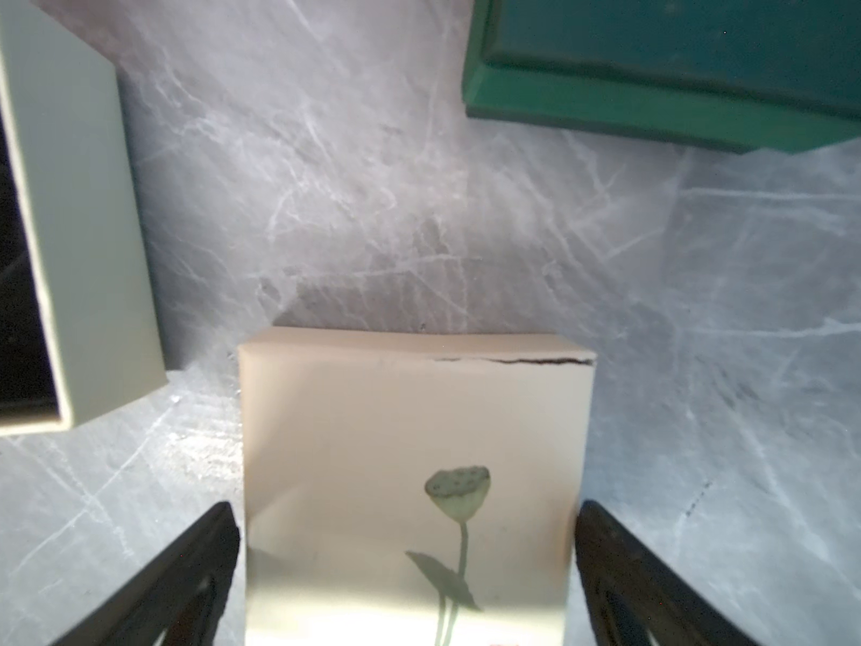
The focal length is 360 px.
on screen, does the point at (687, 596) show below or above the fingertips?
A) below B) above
A) below
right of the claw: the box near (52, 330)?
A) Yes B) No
B) No
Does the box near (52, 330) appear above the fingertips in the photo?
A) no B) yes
B) yes
